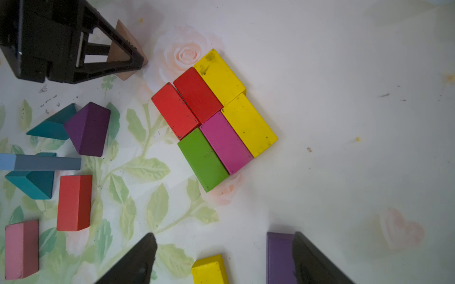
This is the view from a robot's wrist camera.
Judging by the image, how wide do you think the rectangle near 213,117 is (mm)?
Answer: ~29 millimetres
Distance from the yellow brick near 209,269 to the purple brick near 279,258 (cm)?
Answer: ~6.8 centimetres
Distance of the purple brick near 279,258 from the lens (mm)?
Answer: ~149 millimetres
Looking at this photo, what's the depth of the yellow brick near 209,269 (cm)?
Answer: ~15.7 centimetres
